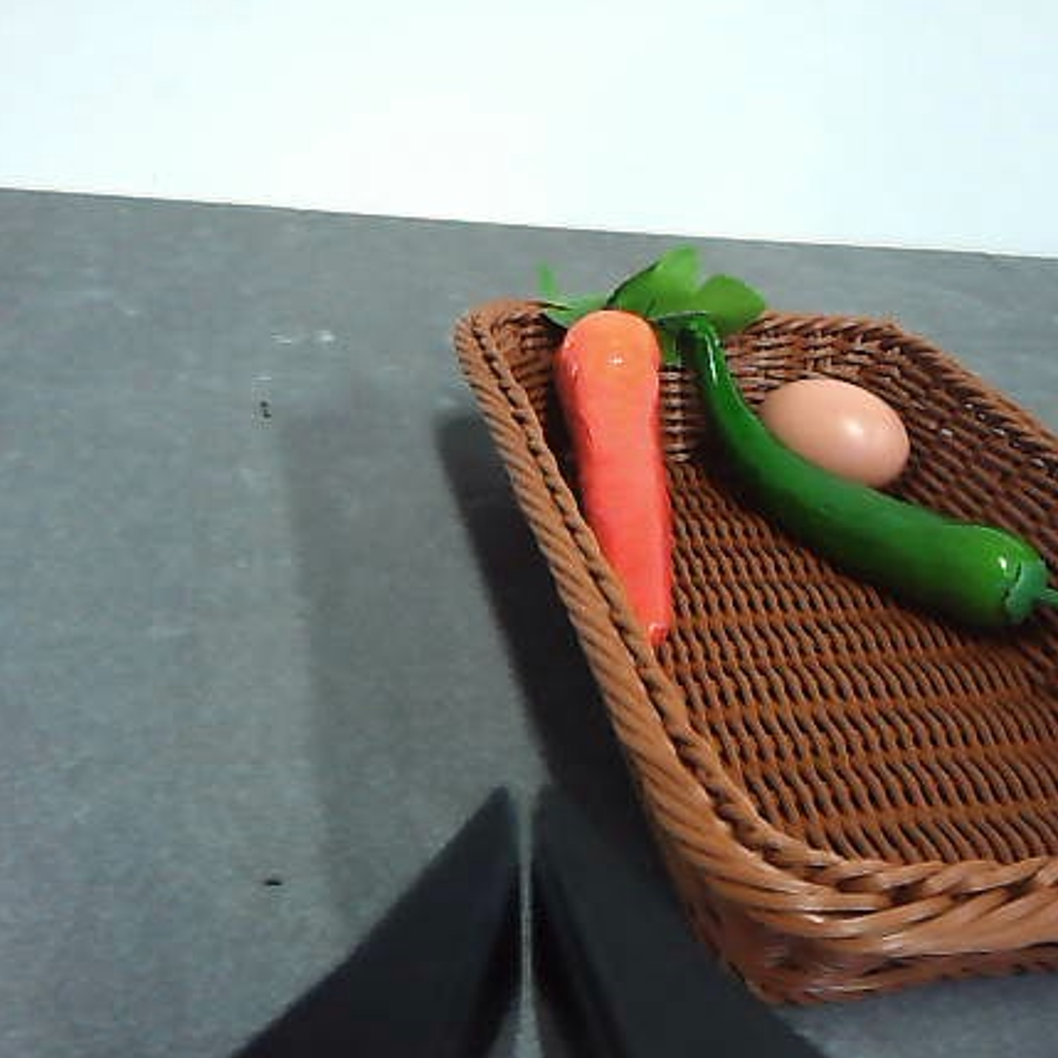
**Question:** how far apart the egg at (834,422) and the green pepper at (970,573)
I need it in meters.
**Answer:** Somewhere around 0.091 m.

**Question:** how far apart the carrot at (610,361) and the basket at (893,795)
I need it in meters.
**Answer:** Somewhere around 0.175 m.

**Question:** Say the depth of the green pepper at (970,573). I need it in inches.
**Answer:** Around 13.8 in.

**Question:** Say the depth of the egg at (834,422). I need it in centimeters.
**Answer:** Around 41.8 cm.

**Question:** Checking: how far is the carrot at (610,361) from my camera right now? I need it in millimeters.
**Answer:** Around 393 mm.

